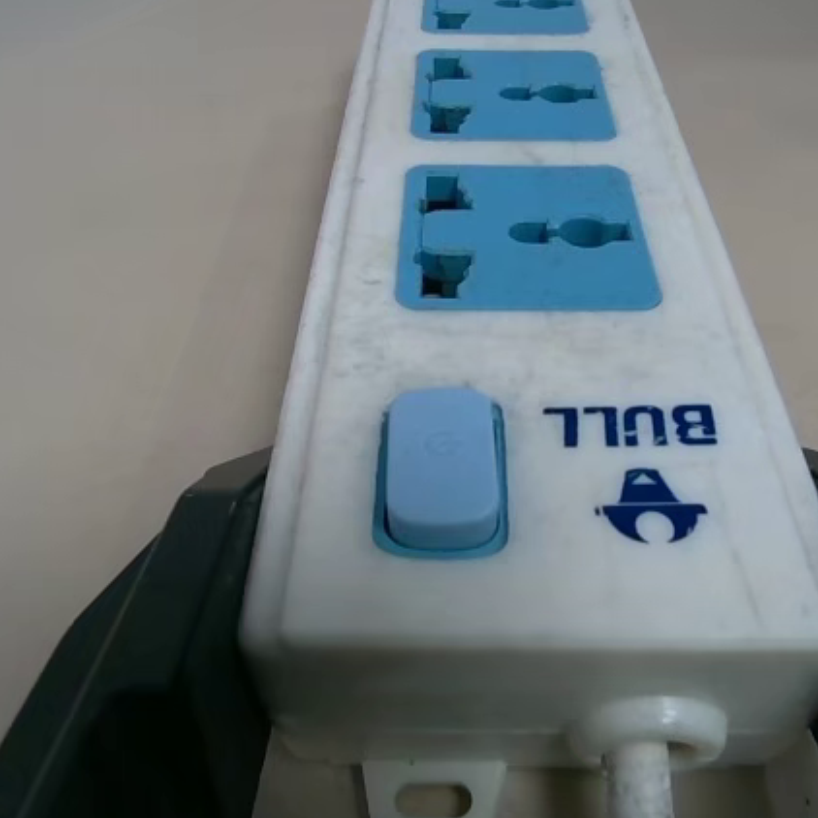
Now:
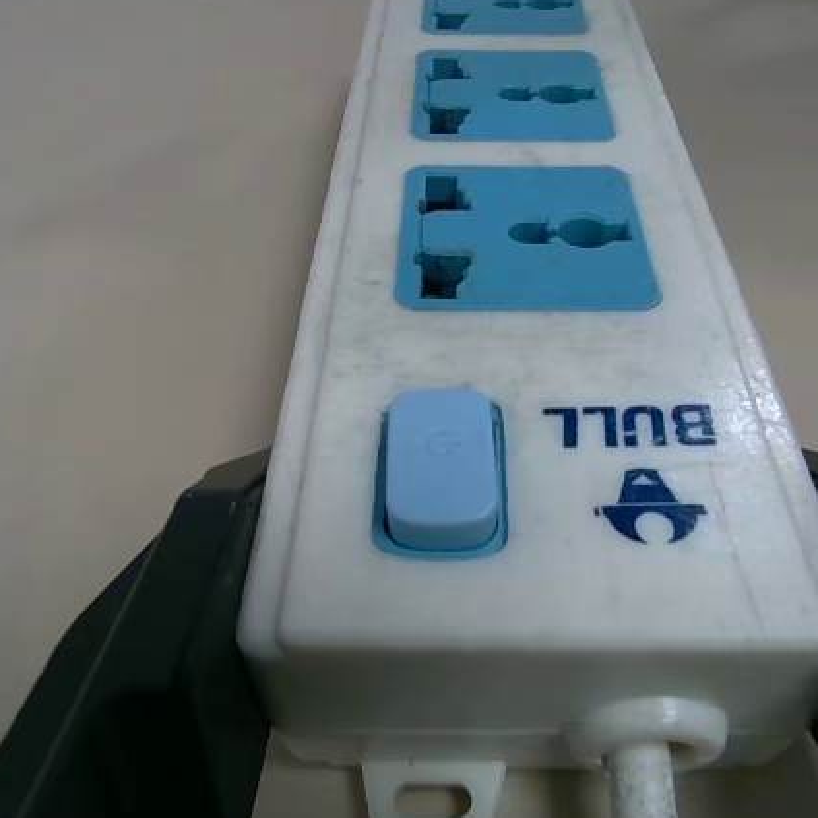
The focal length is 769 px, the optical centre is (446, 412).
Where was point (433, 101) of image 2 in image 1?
moved
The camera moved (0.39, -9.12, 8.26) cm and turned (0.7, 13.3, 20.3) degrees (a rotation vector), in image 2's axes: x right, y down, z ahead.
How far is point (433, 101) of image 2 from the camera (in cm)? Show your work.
In image 1: it moved, so can't triangulate
Estimated depth ≈ 13.0 cm
